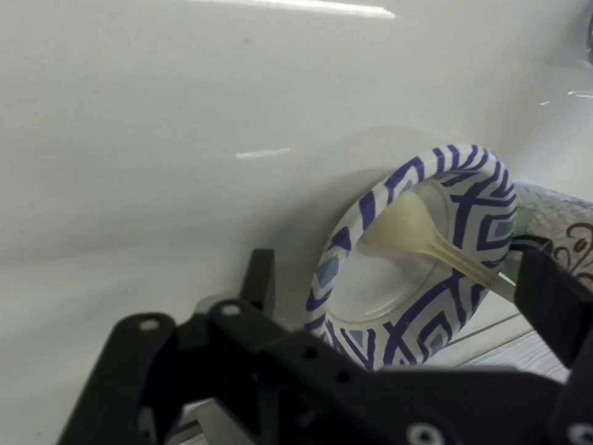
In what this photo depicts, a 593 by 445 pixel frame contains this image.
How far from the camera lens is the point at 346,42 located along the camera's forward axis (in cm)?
19.7

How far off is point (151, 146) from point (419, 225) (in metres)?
0.147

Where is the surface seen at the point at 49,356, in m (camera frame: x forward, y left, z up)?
(0.191, 0.103, -0.056)

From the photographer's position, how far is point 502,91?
0.265 meters

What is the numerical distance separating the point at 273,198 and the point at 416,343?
144 millimetres

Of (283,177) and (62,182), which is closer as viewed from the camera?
(62,182)

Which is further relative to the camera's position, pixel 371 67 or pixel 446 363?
pixel 446 363

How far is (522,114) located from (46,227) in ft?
0.896

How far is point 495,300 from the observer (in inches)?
15.22

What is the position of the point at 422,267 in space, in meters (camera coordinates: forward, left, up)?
(0.296, -0.083, -0.029)

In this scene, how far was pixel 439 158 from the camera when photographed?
20.6 centimetres

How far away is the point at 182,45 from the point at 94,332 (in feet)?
0.408

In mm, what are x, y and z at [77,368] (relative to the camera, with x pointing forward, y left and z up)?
(200, 95, -64)

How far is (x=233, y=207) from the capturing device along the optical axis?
8.05 inches

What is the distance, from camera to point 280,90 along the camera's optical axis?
0.190m

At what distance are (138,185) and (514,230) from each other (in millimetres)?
223

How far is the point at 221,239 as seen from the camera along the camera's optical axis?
0.208m

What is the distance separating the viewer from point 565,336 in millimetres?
129

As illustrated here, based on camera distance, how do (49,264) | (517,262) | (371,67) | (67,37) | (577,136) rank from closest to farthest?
(67,37) → (49,264) → (371,67) → (517,262) → (577,136)

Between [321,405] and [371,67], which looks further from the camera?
[371,67]

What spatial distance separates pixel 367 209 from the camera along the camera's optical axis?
0.195 meters

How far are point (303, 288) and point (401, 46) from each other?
0.134m

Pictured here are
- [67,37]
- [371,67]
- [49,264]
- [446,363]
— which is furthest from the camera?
[446,363]
